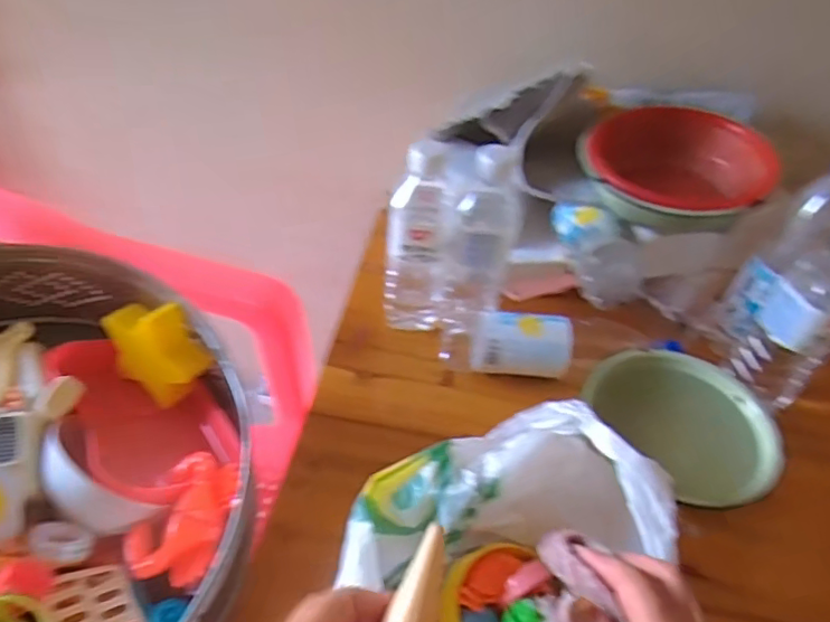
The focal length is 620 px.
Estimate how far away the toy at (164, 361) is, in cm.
56.0
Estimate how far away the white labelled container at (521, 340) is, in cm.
64.8
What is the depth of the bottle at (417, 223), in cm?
64.3
